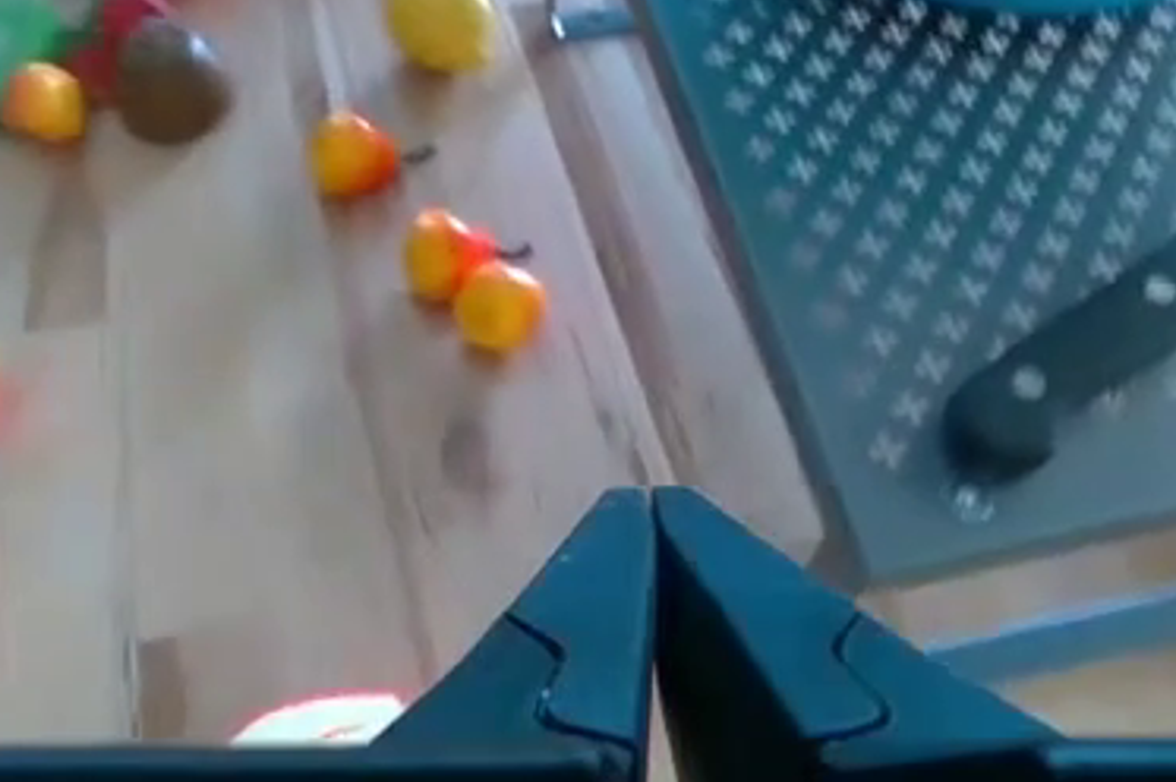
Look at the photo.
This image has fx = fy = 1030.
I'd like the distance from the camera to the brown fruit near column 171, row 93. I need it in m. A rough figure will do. The brown fruit near column 171, row 93 sits about 0.42 m away.
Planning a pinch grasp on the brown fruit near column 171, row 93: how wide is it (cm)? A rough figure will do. Around 4 cm, I'd say.
